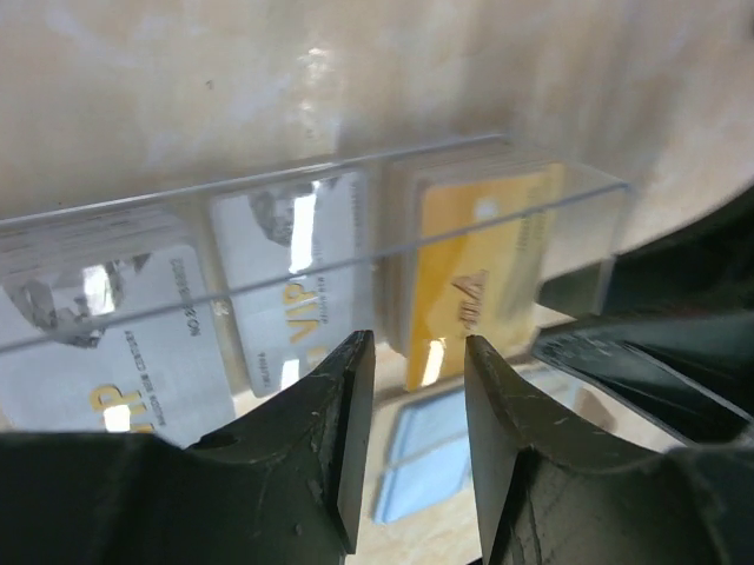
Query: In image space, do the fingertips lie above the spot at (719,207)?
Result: No.
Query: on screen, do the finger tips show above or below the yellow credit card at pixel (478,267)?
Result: Below.
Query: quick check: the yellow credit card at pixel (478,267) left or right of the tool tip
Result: Right.
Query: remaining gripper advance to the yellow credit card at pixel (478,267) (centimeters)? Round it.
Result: 4 cm.
